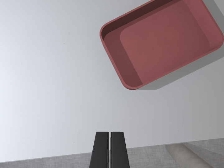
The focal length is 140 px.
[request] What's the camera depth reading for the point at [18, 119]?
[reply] approximately 23.2cm
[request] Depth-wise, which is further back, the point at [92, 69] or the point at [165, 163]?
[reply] the point at [165, 163]
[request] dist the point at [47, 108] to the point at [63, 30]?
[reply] approximately 13.5cm
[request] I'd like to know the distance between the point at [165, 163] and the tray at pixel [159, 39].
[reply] approximately 78.6cm
